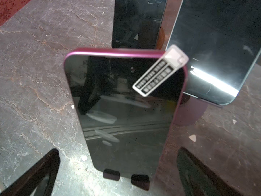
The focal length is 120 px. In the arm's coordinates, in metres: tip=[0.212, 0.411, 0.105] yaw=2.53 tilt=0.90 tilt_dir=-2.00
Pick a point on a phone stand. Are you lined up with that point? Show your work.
Phone stand: at (111, 175)
Going straight down, the gripper lands at: (120, 153)
Gap right in the picture ≈ -0.020 m
Gap up in the picture ≈ -0.024 m
Picture right, in the arm's axes = (cos(yaw), sin(yaw)) = (cos(2.53), sin(2.53)) = (-0.819, 0.574)
Picture up, in the arm's axes = (-sin(yaw), cos(yaw)) = (-0.574, -0.819)
Move = gap right × picture right + gap up × picture up = -0.020 × (-0.819, 0.574) + (-0.024) × (-0.574, -0.819) = (0.030, 0.008) m
Goal = tip + move = (0.212, 0.411) + (0.030, 0.008) = (0.242, 0.419) m
Length of the move = √(0.030² + 0.008²) = 0.031 m
Lined up (within 0.02 m)? 0.031 ≥ 0.02, so no
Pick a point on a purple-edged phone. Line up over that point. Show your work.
Purple-edged phone: at (125, 116)
Going straight down, the gripper lands at: (120, 153)
Gap right in the picture ≈ 0.012 m
Gap up in the picture ≈ 0.025 m
Picture right, in the arm's axes = (cos(yaw), sin(yaw)) = (cos(2.53), sin(2.53)) = (-0.819, 0.574)
Picture up, in the arm's axes = (-sin(yaw), cos(yaw)) = (-0.574, -0.819)
Move = gap right × picture right + gap up × picture up = 0.012 × (-0.819, 0.574) + 0.025 × (-0.574, -0.819) = (-0.024, -0.014) m
Goal = tip + move = (0.212, 0.411) + (-0.024, -0.014) = (0.188, 0.397) m
Length of the move = √((-0.024)² + (-0.014)²) = 0.028 m
Already lined up (within 0.02 m)? 0.028 ≥ 0.02, so no
